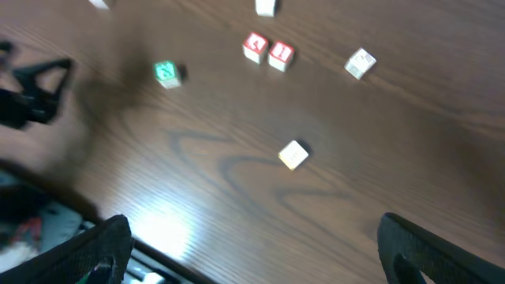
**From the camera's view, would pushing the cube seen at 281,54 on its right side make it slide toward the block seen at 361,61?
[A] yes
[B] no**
B

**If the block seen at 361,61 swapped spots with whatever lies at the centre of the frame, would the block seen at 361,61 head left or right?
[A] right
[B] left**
B

